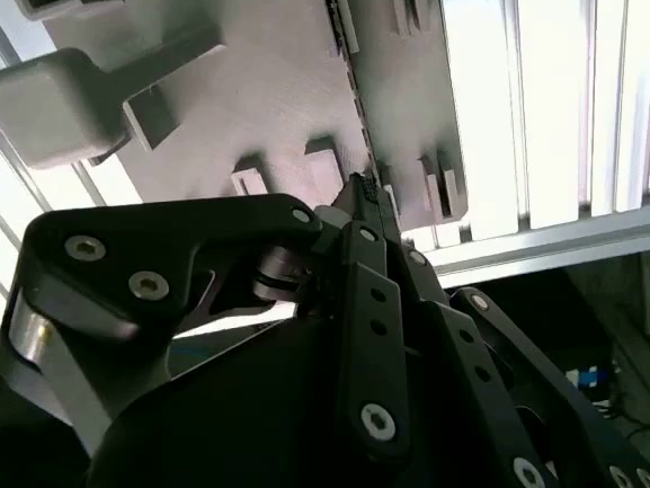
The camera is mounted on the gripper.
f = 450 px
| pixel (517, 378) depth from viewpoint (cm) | 10.6 |
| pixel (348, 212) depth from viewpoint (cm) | 15.0 |
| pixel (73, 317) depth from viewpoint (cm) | 7.3 |
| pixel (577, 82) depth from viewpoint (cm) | 24.7 |
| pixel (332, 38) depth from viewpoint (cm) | 21.5 |
